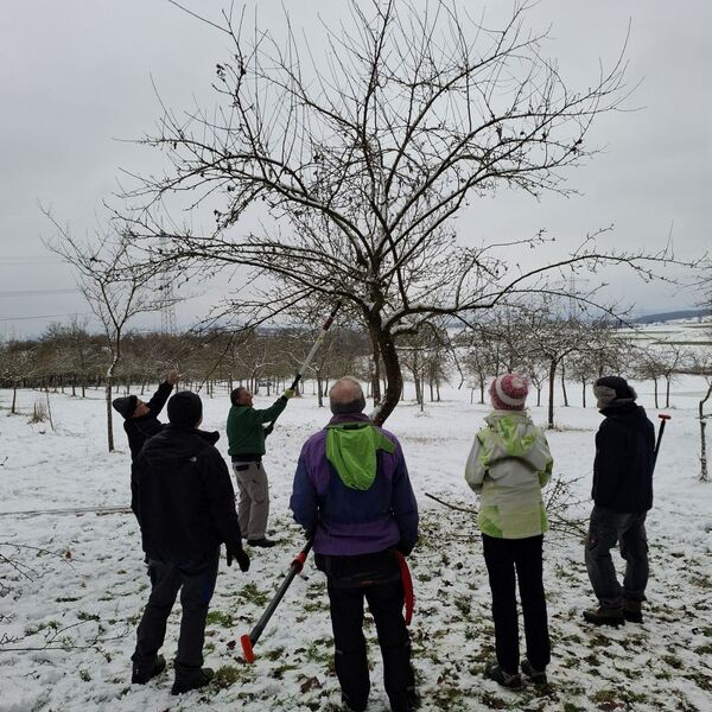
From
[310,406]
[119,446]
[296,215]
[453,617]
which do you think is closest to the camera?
[453,617]

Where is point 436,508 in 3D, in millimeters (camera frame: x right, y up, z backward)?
(1410, -2685, -8023)

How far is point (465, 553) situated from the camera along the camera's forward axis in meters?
5.59

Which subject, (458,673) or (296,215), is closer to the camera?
(458,673)

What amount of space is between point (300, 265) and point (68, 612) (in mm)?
4094

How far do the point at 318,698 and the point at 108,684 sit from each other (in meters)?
1.47

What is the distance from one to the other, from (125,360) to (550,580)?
45123mm

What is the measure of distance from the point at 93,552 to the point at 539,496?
5239 millimetres

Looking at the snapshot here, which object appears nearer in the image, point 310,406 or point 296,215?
point 296,215

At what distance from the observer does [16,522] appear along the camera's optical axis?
6.39 meters

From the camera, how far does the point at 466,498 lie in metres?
9.10

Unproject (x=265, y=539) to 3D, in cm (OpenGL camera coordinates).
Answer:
(-117, -237, -589)

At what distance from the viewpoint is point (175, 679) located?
3.09 metres

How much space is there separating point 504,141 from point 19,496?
30.4 ft

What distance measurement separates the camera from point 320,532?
2830 millimetres

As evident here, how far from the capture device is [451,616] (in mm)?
4059

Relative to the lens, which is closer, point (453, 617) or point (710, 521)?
point (453, 617)

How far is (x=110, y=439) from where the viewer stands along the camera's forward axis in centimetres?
1166

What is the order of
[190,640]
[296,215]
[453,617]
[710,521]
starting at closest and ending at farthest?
[190,640] → [453,617] → [296,215] → [710,521]

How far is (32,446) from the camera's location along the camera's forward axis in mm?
12477

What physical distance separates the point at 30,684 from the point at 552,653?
373cm

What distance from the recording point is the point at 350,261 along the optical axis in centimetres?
600

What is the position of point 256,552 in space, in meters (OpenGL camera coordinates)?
(-1.22, -2.42, -5.62)
